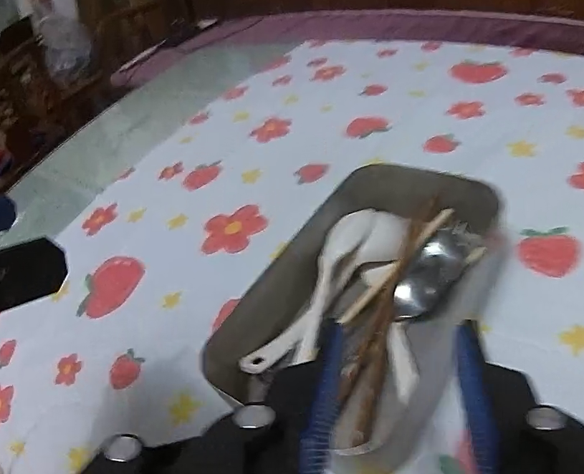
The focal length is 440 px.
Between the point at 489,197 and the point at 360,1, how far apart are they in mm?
1322

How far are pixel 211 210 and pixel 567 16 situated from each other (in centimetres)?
111.4

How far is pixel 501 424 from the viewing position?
0.231 feet

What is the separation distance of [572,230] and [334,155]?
258 mm

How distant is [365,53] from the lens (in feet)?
2.233

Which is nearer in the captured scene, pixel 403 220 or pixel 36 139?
pixel 403 220

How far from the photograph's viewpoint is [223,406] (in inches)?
11.08

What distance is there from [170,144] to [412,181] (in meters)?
0.406

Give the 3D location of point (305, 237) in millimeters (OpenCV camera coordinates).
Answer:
(9, 0, 308)

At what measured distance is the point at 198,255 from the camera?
40.7 cm

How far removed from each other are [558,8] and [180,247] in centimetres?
116.1

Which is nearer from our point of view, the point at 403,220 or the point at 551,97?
the point at 403,220

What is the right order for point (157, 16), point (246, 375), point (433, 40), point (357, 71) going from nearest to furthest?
point (246, 375)
point (357, 71)
point (433, 40)
point (157, 16)

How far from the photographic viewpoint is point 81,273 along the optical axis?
1.474 feet

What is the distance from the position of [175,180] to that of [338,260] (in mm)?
301

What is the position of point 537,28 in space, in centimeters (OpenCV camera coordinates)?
(58.5, -52.9, 88.8)

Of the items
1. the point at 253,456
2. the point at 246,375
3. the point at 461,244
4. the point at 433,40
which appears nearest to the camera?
the point at 253,456

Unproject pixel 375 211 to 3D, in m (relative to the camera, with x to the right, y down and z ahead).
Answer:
(0.068, -0.021, 0.356)

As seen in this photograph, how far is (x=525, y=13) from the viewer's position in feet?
3.285

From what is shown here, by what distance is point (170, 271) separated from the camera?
0.404 meters

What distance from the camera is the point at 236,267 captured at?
379 millimetres

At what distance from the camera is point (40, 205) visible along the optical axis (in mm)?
630
